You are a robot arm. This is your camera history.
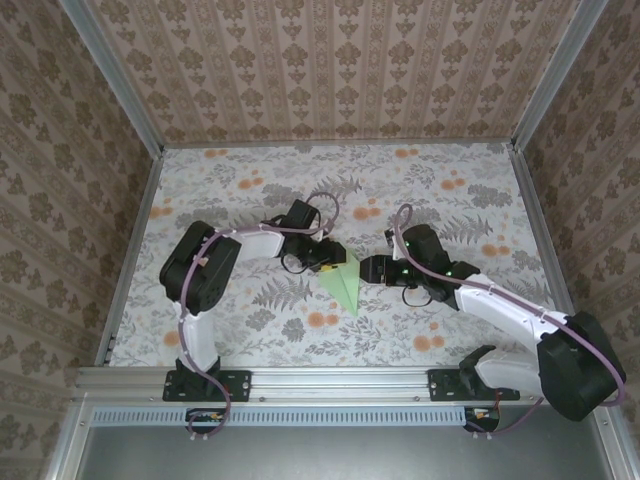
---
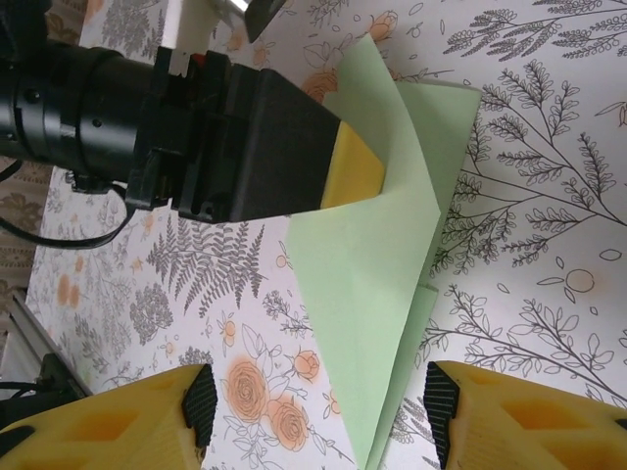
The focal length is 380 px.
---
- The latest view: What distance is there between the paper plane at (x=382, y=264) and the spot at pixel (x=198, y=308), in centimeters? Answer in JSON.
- {"result_cm": 17.2}
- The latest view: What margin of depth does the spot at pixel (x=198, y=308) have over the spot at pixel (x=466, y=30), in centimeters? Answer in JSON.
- {"result_cm": 11.2}
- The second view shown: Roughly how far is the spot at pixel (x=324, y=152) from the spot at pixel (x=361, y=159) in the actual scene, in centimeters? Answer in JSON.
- {"result_cm": 2.0}
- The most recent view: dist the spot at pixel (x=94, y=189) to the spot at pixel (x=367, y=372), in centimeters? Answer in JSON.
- {"result_cm": 15.8}
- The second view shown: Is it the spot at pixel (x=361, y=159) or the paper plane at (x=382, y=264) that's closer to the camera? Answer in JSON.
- {"result": "spot at pixel (x=361, y=159)"}
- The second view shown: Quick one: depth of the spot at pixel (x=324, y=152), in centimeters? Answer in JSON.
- {"result_cm": 14.9}
